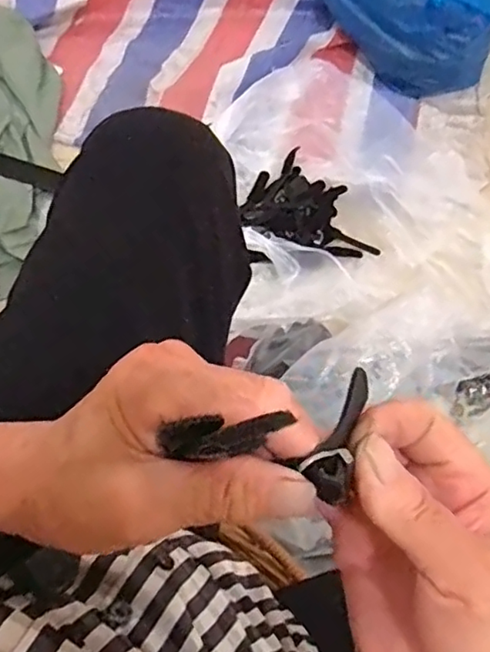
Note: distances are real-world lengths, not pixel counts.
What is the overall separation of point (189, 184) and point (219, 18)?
76.4 centimetres

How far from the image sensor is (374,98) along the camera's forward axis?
1010 mm

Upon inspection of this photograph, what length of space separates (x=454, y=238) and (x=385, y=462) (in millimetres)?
809

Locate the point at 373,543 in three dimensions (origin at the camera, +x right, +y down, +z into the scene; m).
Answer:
(0.052, 0.087, 0.239)

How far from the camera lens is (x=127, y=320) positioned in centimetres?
47.5

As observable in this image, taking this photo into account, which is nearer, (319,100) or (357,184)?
(357,184)

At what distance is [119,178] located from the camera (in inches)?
17.63

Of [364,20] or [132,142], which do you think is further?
[364,20]

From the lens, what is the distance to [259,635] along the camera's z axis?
35.4 cm

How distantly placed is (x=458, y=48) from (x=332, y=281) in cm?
49.1

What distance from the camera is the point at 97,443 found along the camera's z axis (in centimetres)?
19.3

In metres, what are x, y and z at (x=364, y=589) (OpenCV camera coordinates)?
(0.046, 0.102, 0.233)

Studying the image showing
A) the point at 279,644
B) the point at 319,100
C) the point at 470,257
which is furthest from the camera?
the point at 319,100

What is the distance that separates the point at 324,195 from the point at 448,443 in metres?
0.749

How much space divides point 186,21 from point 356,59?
0.320m

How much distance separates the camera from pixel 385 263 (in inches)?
34.79

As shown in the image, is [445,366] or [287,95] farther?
[287,95]

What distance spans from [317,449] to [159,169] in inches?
12.35

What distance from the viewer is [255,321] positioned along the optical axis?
76.2 centimetres

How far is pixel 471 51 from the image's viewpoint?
3.166 ft

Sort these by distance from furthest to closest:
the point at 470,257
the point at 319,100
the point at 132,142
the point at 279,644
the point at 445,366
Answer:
the point at 319,100 > the point at 470,257 > the point at 445,366 > the point at 132,142 > the point at 279,644

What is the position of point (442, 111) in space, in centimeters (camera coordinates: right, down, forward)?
(33.8, -36.8, 99.3)

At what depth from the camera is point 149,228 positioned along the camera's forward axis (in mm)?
464
